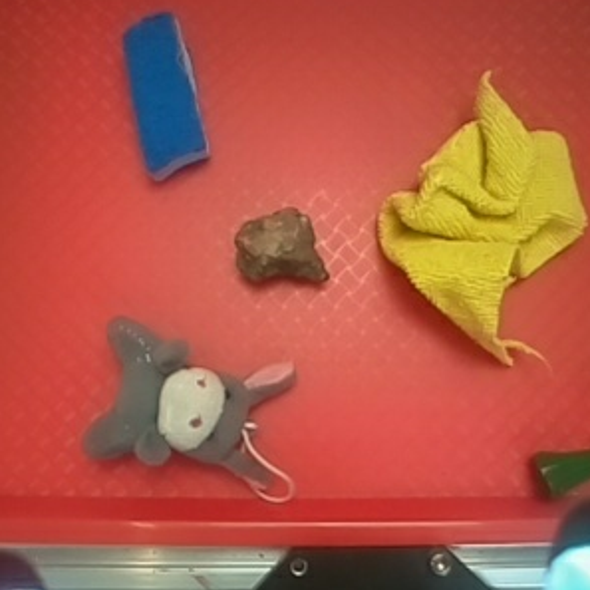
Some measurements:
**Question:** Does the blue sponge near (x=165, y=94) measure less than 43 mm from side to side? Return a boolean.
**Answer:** True

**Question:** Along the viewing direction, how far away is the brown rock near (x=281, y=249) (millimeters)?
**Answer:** The camera is 296 mm from the brown rock near (x=281, y=249).

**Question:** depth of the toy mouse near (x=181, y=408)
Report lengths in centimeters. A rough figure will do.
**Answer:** About 28 cm.

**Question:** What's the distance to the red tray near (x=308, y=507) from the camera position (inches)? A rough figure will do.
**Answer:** The red tray near (x=308, y=507) sits about 12 in away.

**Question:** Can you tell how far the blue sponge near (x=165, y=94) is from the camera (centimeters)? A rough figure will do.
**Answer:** Roughly 31 cm.

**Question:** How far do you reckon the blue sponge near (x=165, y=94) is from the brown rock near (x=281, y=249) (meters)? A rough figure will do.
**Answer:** About 0.10 m apart.

